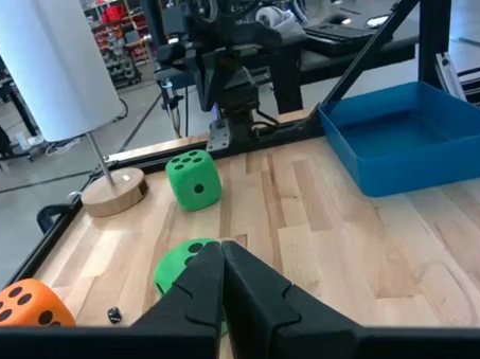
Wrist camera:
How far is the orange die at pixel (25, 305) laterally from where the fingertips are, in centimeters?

left: 19.3cm

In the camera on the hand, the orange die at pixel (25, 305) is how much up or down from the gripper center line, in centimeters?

down: 18.9cm

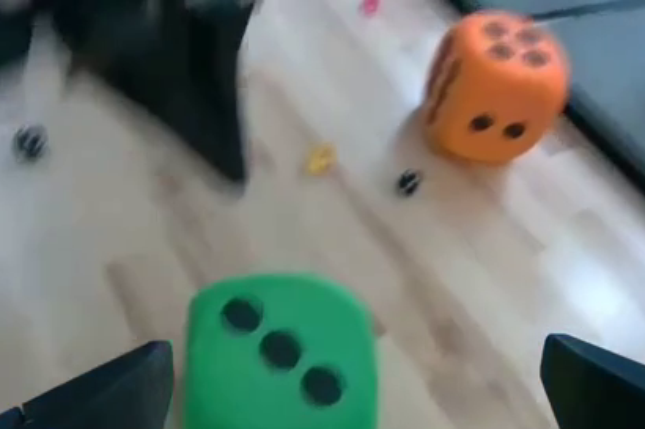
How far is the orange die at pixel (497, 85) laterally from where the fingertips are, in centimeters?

right: 10.7cm

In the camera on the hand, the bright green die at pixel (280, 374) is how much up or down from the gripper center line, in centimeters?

down: 4.9cm

